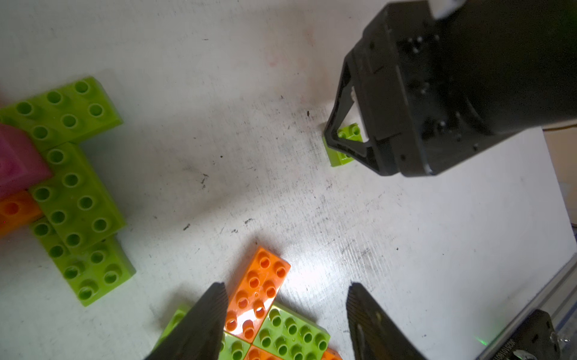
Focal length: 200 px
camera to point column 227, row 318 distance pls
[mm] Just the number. 155
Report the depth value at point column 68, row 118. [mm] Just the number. 131
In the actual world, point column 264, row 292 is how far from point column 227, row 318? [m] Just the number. 0.032
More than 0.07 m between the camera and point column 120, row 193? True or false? true
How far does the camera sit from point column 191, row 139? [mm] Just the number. 171
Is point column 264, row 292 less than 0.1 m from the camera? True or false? false
